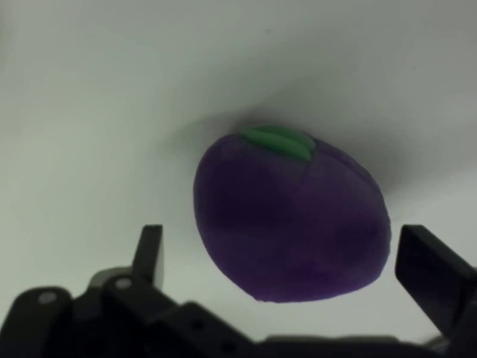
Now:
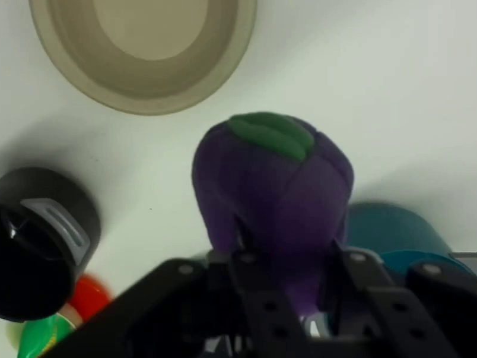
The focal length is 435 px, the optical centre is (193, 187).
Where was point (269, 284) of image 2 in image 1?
on the gripper
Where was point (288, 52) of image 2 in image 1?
[28, 117]
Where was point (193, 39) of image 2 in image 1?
out of view
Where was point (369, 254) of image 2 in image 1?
on the gripper
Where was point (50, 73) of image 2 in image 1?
out of view
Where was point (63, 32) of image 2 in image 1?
out of view
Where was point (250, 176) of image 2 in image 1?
moved
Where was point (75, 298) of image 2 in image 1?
out of view
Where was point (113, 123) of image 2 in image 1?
out of view
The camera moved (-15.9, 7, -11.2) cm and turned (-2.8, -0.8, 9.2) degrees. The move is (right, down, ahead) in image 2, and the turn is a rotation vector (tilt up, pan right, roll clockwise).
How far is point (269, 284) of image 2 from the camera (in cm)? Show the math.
Same point in image 1: it moves with the camera, so can't triangulate
Estimated depth ≈ 10.9 cm
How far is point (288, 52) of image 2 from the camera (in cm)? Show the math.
Same point in image 1: (28, 117)
Lens distortion: small
Corrected for the turn = (28, 117) rotated by (2.8, 0.8, -9.2) degrees = (23, 123)
Parallax in x = 23 − 288 = -265 px
Pixels from centre = 23 − 193 = -170 px
Depth = (focal length × move right − pixels from centre × move ahead) ÷ parallax = (435 × (-15.9) − (-170) × (-11.2)) ÷ (-265) = (-6916.5 − 1904) ÷ (-265) = -8820.5 ÷ (-265) = 33.3 cm
